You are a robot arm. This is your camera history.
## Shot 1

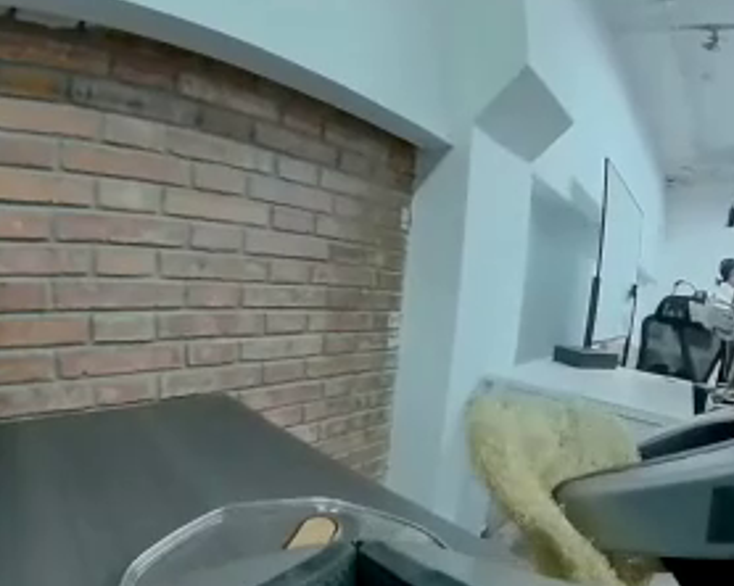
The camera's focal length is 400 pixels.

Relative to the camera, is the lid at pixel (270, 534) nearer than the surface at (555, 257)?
Yes.
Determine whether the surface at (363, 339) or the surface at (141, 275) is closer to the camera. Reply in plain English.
Between the surface at (363, 339) and the surface at (141, 275), the one that comes first in depth is the surface at (141, 275).
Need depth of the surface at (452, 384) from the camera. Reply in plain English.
The estimated depth of the surface at (452, 384) from the camera is 111.6 cm.
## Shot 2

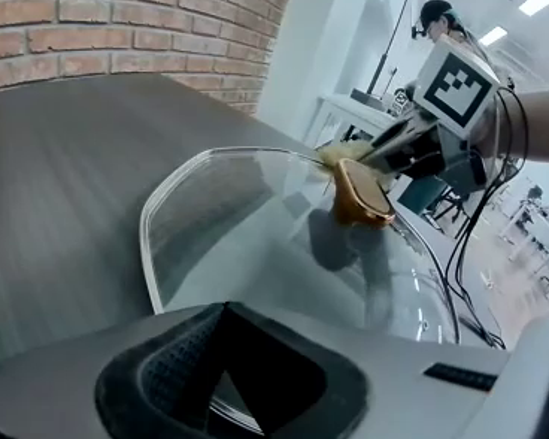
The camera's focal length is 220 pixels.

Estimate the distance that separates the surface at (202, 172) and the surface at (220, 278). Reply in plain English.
The distance separating the surface at (202, 172) and the surface at (220, 278) is roughly 12.1 cm.
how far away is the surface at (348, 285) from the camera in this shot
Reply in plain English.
In this image, the depth of the surface at (348, 285) is roughly 18.7 cm.
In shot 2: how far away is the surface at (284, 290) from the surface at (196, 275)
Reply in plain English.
In the real scene, the surface at (196, 275) and the surface at (284, 290) are separated by 6.2 cm, point to point.
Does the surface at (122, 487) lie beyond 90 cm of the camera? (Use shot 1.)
No.
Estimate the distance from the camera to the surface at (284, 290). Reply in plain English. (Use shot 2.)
The distance between the camera and the surface at (284, 290) comes out to 16.1 cm.
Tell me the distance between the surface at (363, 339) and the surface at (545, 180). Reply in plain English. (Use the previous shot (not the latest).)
Measured in 3D, the distance from the surface at (363, 339) to the surface at (545, 180) is 107.1 cm.
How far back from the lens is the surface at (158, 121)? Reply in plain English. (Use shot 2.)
The z-distance from the camera to the surface at (158, 121) is 27.5 cm.
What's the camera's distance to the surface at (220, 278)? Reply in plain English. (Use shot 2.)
The depth of the surface at (220, 278) is 14.8 cm.
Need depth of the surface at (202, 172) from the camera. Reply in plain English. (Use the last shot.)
The camera sees the surface at (202, 172) at a depth of 22.0 cm.
